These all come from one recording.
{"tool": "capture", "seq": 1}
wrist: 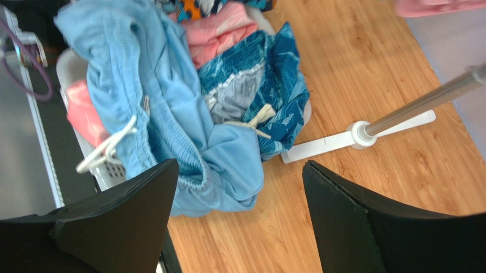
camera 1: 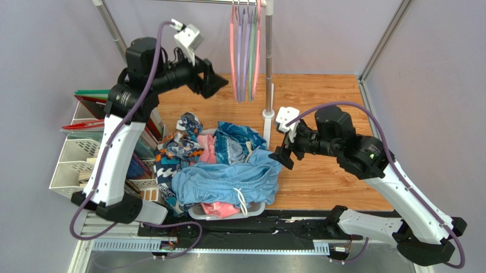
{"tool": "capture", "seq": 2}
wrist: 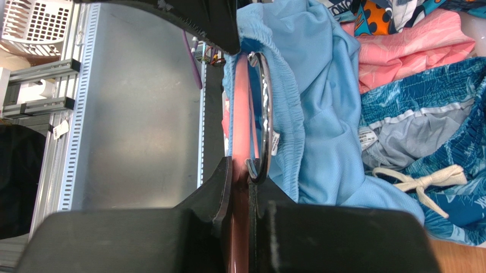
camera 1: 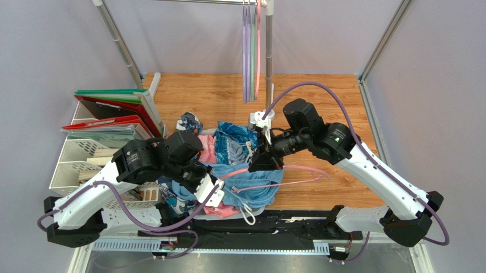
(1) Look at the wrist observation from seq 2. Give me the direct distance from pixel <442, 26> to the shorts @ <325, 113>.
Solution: ~0.175 metres.
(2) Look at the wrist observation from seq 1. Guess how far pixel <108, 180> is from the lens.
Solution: ~0.346 metres.
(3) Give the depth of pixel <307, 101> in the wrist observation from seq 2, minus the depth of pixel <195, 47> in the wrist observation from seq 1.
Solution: -0.101 metres.
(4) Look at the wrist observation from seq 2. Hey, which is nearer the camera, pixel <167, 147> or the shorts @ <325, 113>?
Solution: The shorts @ <325, 113>.
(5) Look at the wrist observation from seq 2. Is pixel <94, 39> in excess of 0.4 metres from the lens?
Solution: Yes.
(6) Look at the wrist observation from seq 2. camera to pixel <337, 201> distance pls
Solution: ~0.264 metres.
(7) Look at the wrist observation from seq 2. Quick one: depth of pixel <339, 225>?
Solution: ~0.032 metres.
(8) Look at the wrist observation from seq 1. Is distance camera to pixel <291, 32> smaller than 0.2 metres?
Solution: No.
